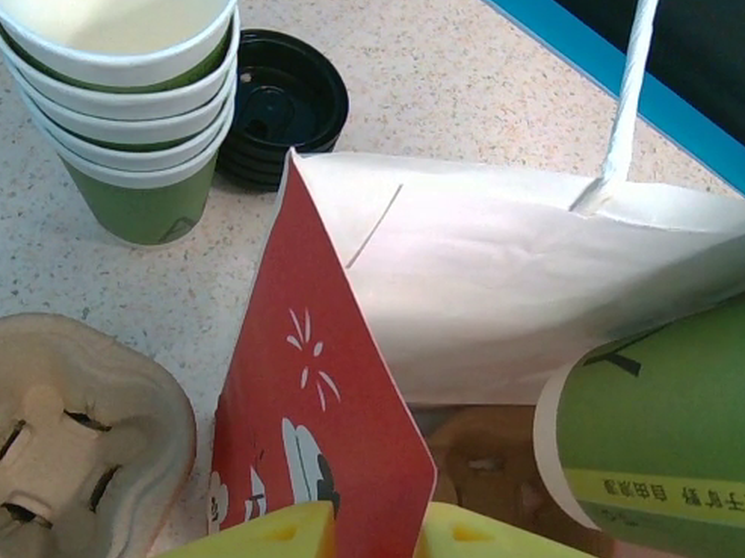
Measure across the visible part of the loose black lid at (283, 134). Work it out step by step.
Actual size ≈ 9.4 cm
Opposite edges: (273, 190), (301, 41)
Apparent size = √((301 - 273)² + (190 - 41)²) = 152 px
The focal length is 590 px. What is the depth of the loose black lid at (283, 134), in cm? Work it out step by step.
Distance = focal length · actual size / apparent size = 590 · 9.4 / 152 = 36.5 cm
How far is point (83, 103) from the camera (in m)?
0.205
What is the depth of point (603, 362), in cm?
18.0
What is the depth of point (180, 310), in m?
0.344
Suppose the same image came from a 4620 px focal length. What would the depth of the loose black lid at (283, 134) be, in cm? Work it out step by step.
Distance = focal length · actual size / apparent size = 4620 · 9.4 / 152 = 285.7 cm
